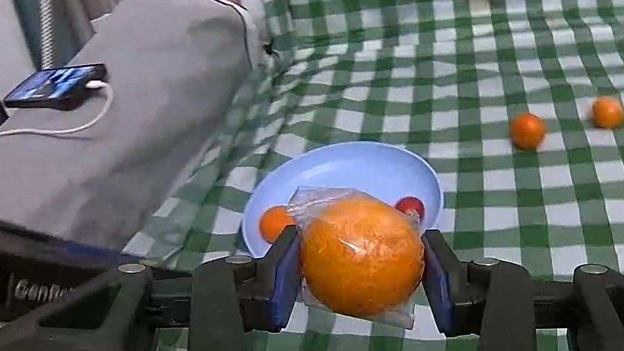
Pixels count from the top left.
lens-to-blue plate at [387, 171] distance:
20.1 inches
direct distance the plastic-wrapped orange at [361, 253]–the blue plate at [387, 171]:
15.5 inches
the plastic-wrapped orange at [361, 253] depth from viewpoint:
4.6 inches
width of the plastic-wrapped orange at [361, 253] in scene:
1.2 inches
